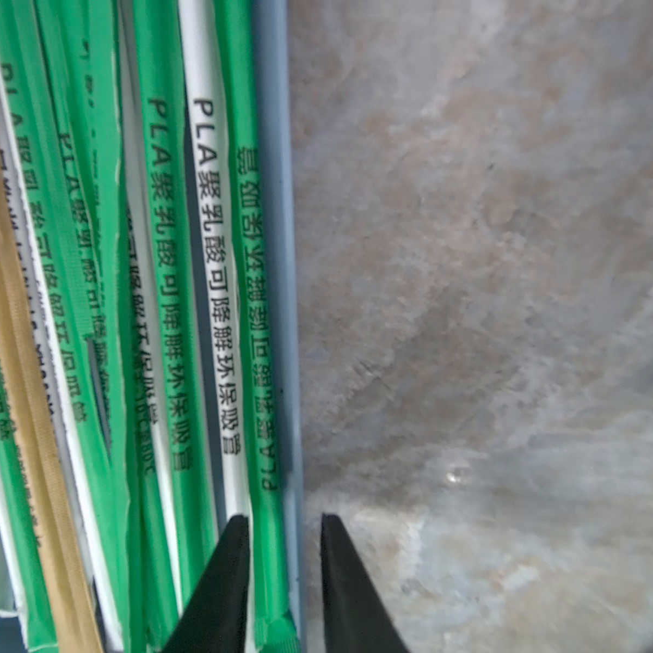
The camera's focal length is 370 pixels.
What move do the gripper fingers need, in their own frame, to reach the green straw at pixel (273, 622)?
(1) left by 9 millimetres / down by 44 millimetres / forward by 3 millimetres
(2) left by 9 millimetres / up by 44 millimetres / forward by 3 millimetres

1

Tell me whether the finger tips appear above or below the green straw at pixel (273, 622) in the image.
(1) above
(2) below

1

